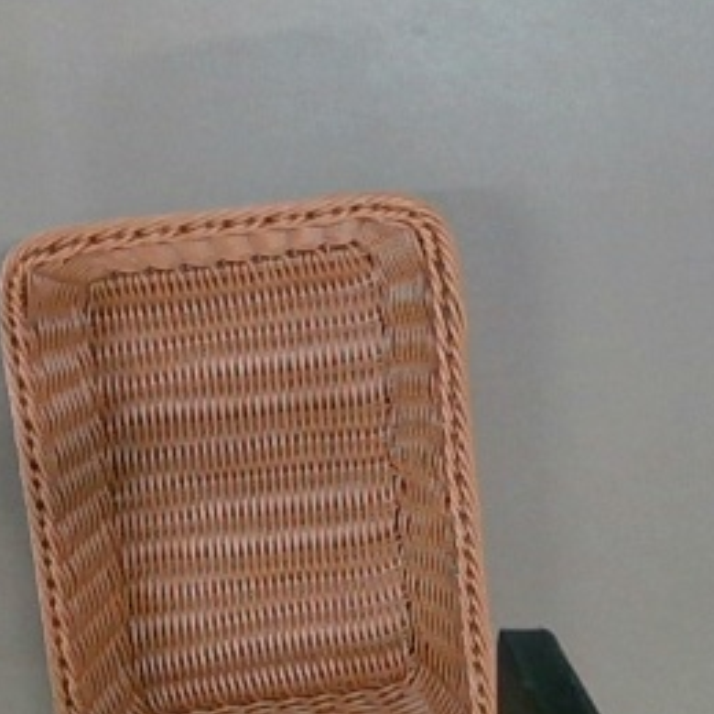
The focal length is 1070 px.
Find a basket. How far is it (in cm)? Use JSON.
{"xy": [240, 405], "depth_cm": 62.5}
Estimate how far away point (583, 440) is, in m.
0.62
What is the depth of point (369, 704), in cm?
62.7
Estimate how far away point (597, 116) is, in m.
0.60
